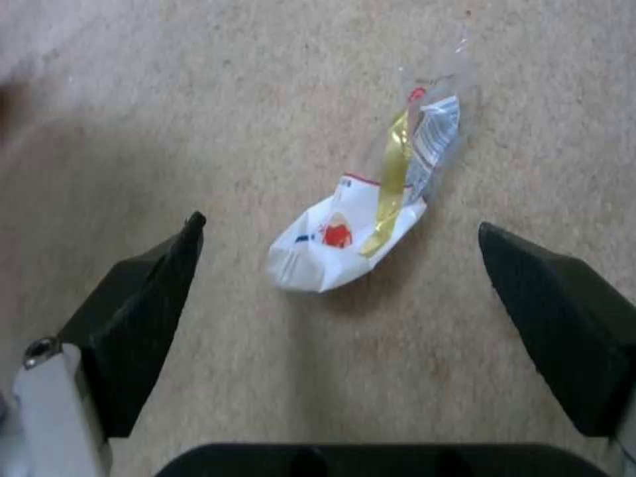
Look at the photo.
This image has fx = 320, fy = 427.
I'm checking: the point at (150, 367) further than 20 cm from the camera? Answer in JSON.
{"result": false}

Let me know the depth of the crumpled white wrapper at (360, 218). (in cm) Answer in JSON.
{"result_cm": 13.4}

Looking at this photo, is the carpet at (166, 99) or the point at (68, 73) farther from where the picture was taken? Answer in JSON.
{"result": "point at (68, 73)"}

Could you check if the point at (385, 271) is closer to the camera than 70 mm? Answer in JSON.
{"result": false}

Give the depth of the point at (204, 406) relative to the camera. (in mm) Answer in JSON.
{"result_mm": 160}

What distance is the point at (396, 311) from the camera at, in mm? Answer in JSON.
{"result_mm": 148}

